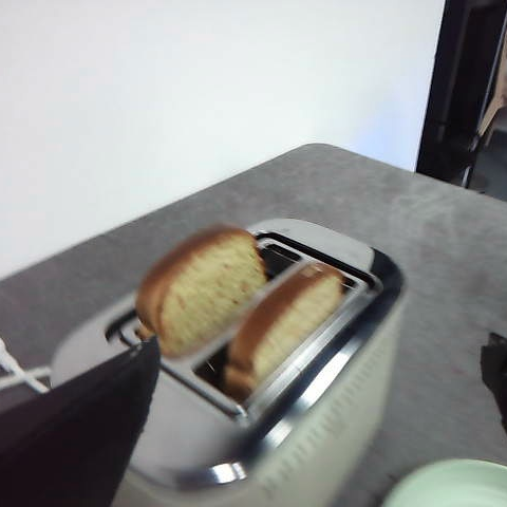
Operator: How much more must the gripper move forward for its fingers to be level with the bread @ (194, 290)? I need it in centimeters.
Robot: 17.9
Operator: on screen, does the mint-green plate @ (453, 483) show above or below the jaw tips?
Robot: below
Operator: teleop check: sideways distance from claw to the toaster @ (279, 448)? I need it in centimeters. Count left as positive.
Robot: 2.4
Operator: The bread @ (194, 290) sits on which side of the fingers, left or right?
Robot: left
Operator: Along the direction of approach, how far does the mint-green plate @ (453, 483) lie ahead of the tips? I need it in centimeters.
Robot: 20.9
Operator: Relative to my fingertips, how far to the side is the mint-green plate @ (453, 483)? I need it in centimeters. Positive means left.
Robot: -11.4
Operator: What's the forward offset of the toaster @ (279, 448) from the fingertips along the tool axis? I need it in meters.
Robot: 0.096
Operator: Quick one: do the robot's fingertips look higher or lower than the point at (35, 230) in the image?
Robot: lower
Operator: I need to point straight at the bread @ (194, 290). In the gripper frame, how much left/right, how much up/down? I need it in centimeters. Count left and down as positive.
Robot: [8.7, 6.5]
